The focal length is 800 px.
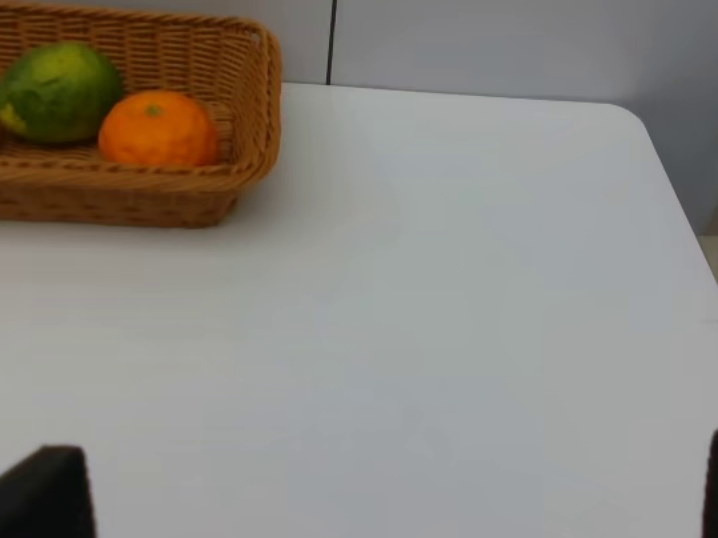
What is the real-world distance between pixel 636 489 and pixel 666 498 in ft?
0.054

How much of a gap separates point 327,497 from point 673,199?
386 millimetres

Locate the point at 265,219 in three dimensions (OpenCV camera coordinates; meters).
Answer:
(-0.066, -0.035, 0.567)

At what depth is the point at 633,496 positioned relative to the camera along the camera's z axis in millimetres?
434

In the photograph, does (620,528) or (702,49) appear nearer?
(620,528)

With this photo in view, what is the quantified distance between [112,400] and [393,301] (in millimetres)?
182

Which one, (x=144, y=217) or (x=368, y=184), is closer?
(x=144, y=217)

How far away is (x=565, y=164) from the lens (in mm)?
655

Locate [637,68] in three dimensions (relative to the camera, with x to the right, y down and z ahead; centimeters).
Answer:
(24.4, -17.6, 70.7)

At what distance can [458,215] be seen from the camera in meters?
0.594

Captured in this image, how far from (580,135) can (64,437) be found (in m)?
0.478

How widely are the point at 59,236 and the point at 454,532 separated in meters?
0.316

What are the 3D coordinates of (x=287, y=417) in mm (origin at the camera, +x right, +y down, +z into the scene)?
(-40, 83, 448)

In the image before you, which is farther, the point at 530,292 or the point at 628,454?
the point at 530,292

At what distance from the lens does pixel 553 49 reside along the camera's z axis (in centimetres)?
68.8

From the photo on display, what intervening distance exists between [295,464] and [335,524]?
4.0 cm

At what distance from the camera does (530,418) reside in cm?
46.4

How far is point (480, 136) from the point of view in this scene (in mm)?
671

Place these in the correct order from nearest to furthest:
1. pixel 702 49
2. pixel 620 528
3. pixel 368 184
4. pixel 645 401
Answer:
pixel 620 528
pixel 645 401
pixel 368 184
pixel 702 49

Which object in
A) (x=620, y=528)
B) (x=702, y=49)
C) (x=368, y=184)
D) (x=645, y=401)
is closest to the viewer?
(x=620, y=528)

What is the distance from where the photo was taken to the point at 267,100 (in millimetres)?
558

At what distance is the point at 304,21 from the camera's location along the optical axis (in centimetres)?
65.7

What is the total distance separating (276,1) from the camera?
0.643 metres
